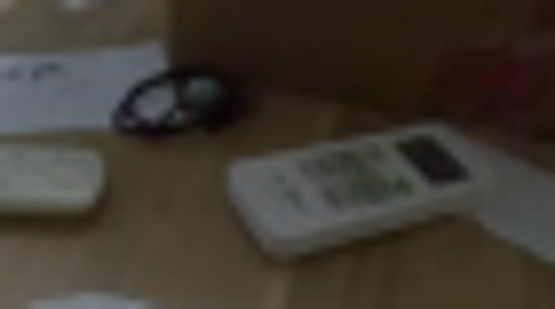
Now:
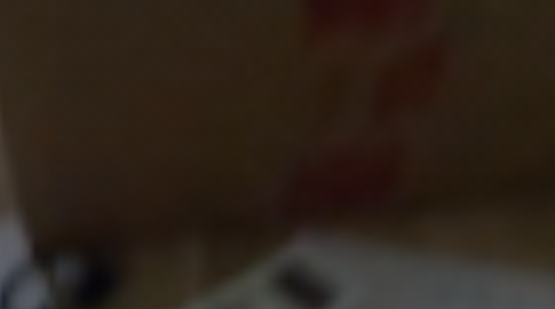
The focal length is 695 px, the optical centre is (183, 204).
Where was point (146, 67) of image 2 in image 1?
out of view
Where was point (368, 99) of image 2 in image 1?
out of view
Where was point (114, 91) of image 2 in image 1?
out of view
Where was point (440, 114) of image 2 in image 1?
out of view
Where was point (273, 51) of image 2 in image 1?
out of view
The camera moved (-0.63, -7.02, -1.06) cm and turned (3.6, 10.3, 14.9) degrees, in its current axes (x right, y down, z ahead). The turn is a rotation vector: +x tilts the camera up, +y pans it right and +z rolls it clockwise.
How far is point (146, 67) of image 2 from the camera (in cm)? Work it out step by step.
Same point in image 1: out of view, so can't triangulate
Depth ≈ 35.2 cm
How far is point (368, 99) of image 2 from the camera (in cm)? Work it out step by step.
Same point in image 1: out of view, so can't triangulate
Depth ≈ 37.7 cm
